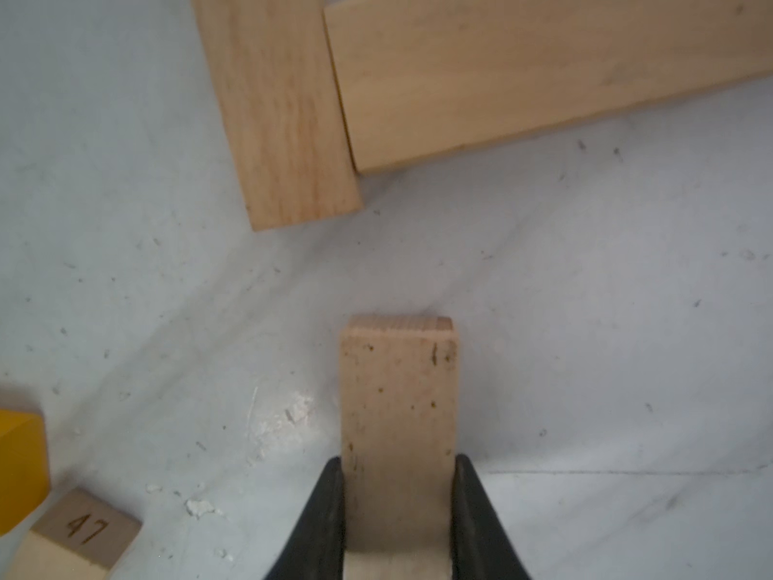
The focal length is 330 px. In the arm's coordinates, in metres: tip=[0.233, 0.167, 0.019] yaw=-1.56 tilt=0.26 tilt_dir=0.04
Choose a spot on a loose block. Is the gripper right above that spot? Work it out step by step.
Loose block: at (85, 533)
Going straight down, the gripper lands at: (401, 475)
Offset right in the picture: about -0.092 m
Offset up in the picture: about -0.015 m
Picture right, in the arm's axes = (cos(yaw), sin(yaw)) = (cos(-1.56), sin(-1.56)) = (0.011, -1.000)
Picture up, in the arm's axes = (-sin(yaw), cos(yaw)) = (1.000, 0.011)
Move = offset right * picture right + offset up * picture up = -0.092 * (0.011, -1.000) + (-0.015) * (1.000, 0.011) = (-0.016, 0.092) m
Goal = tip + move = (0.233, 0.167) + (-0.016, 0.092) = (0.217, 0.259) m
Distance to move = sqrt((-0.016)^2 + 0.092^2) = 0.093 m
Lined up (within 0.02 m)? 0.093 >= 0.02, so no
